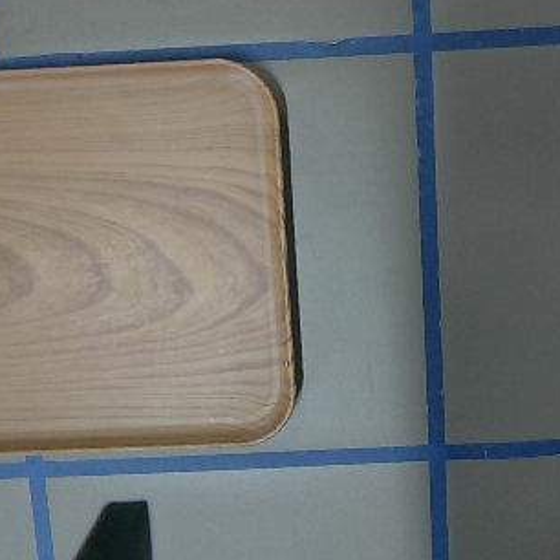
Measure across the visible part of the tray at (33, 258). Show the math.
True size ≈ 22.4 cm
Edge pixels: (10, 72), (28, 448)
Size in the image = sqrt((28 - 10)^2 + (448 - 72)^2) = 376 px
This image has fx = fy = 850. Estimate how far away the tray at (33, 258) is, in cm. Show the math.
Distance from the camera = focal length * true size / size in the image = 850 * 22.4 / 376 = 50.6 cm
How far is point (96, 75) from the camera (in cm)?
47.5
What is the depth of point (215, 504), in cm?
51.7
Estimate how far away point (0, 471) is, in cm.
51.6
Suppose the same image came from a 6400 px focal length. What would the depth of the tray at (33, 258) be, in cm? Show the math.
Distance from the camera = focal length * true size / size in the image = 6400 * 22.4 / 376 = 381.3 cm
